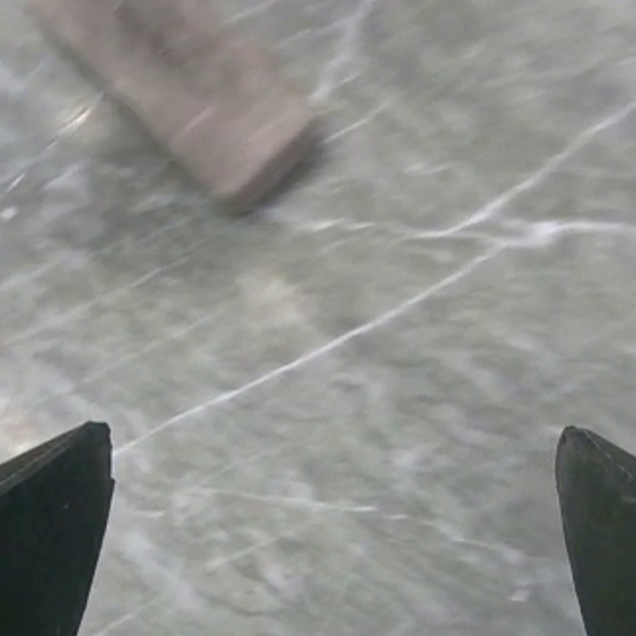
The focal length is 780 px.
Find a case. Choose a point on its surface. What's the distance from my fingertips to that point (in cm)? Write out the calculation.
Where the fingertips would meet: at (330, 444), depth: about 14.9 cm
Case: at (176, 60), depth: about 38.3 cm
Ahead = object depth - fingertip depth = 38.3 - 14.9 = 23.4 cm
Right of the fingertips: about -8.5 cm
Down from the fingertips: about -16.1 cm
Total distance = sqrt(ahead^2 + right^2 + down^2) = sqrt(23.4^2 + (-8.5)^2 + (-16.1)^2) = 29.6 cm
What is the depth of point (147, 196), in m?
0.41
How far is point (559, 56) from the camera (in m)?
0.42
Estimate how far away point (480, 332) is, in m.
0.40
